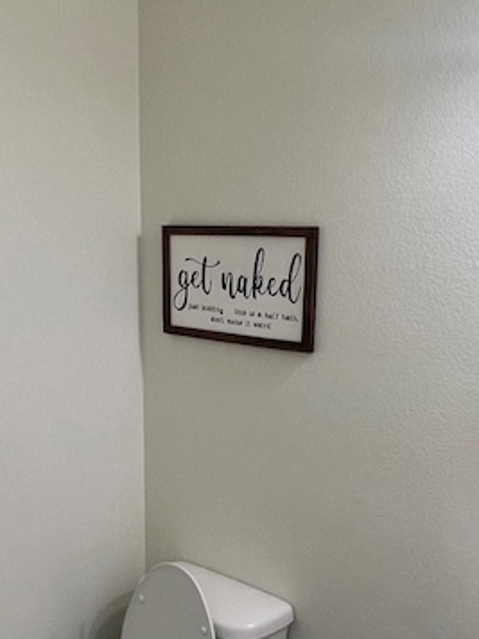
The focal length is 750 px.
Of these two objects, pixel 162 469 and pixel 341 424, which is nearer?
pixel 341 424

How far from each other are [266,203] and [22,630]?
1273mm

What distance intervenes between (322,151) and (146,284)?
66 centimetres

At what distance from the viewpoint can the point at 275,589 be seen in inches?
75.6

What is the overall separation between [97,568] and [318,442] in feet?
2.61

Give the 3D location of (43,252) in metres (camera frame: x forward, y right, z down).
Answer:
(1.94, -0.49, -0.16)

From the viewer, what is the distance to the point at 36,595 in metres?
1.96

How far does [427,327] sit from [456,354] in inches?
3.4

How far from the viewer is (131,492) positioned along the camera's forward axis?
7.23 feet

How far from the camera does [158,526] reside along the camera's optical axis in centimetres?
220

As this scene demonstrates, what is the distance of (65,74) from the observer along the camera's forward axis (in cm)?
197

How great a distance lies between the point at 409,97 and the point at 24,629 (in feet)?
5.26

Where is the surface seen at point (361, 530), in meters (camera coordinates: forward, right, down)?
(1.74, 0.29, 0.51)

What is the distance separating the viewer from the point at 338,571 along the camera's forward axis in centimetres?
179

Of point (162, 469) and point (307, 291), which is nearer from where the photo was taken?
point (307, 291)

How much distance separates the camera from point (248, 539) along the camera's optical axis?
1972 millimetres

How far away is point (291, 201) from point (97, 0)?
2.39ft

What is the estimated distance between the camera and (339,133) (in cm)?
175

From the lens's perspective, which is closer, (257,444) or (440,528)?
(440,528)

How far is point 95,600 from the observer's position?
2.12 metres

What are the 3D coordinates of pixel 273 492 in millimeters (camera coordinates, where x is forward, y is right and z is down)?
(1906, 89, 454)
